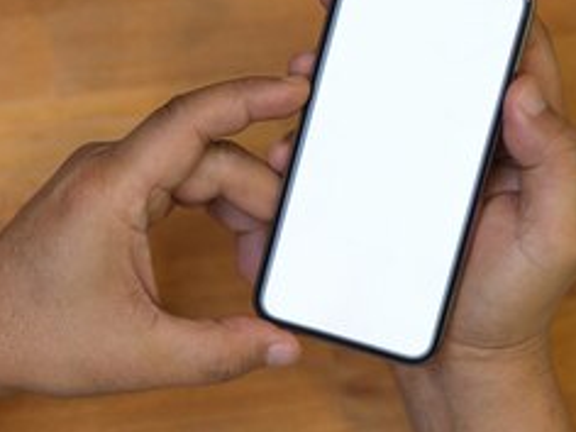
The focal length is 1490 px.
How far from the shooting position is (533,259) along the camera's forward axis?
60 centimetres

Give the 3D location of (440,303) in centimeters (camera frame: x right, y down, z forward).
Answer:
(6, 4, 60)

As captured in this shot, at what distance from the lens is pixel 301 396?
26.5 inches

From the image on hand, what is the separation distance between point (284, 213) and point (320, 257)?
0.02m

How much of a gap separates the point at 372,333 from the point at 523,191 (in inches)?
3.3

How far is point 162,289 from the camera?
0.68 meters

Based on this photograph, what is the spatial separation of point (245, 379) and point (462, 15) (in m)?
0.19

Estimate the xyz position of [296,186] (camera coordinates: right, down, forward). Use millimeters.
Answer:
(3, -12, 601)

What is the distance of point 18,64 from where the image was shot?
2.31ft

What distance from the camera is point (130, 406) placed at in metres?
0.67

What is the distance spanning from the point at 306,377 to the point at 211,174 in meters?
0.11

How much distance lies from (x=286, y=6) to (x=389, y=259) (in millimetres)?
173

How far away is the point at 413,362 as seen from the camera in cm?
61

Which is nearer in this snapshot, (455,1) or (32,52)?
(455,1)

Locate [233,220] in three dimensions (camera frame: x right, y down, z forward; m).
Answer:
(-0.02, 0.00, 0.66)

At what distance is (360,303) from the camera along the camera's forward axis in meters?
0.60

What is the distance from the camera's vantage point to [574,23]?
0.72 m

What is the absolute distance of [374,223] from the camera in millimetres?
597

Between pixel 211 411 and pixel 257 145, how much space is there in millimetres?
125

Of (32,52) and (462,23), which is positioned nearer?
(462,23)
